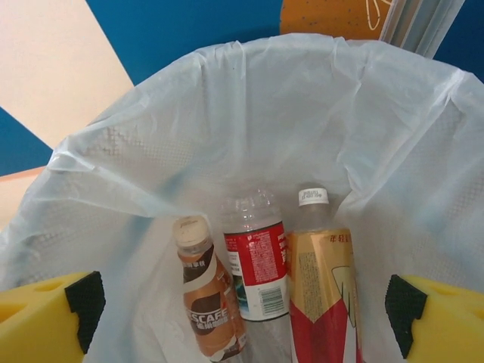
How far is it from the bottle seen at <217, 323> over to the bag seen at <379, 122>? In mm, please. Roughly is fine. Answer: About 232 mm.
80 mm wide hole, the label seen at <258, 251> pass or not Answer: Yes
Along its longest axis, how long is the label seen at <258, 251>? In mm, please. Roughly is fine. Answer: 87 mm end to end.
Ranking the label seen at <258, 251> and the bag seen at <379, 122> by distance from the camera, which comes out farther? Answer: It's the label.
